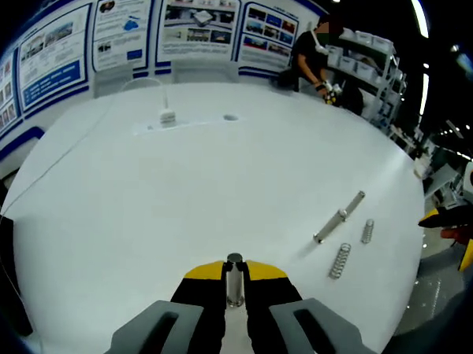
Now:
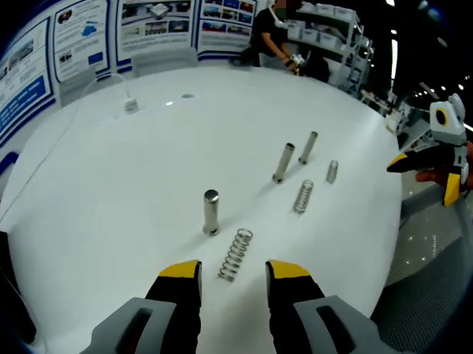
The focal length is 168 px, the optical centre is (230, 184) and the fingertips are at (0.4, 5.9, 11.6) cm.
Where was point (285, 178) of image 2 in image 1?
[325, 237]
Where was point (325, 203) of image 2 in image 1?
[357, 266]
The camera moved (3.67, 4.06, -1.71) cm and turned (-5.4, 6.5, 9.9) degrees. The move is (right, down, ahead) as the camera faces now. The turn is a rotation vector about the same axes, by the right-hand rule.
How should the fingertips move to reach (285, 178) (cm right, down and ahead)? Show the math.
Same point in image 1: (325, 237)
Lens distortion: too large to triangulate
Depth ≈ 23.2 cm
Right of the camera ≈ 8.0 cm
Down from the camera ≈ -0.8 cm
From the fingertips = (right, down, depth) − fingertips = (8.0, -0.8, 23.2) − (0.4, 5.9, 11.6) = (7.6, -6.7, 11.6) cm
Between the fingers? no
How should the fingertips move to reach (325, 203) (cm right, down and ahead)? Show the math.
Same point in image 1: (357, 266)
Lens distortion: too large to triangulate
Depth ≈ 20.7 cm
Right of the camera ≈ 13.4 cm
Down from the camera ≈ 2.7 cm
From the fingertips = (right, down, depth) − fingertips = (13.4, 2.7, 20.7) − (0.4, 5.9, 11.6) = (13.0, -3.2, 9.1) cm
Between the fingers? no
